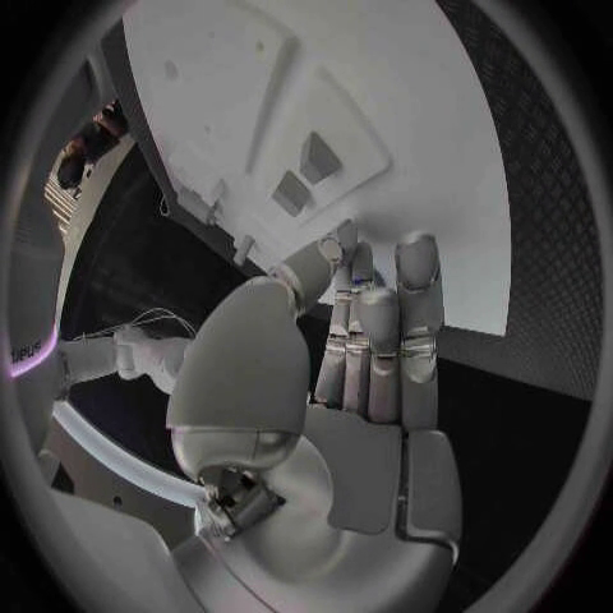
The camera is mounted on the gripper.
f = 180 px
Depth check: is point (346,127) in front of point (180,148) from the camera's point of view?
yes

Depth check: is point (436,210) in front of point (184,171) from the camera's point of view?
yes

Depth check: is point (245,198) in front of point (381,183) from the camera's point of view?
no

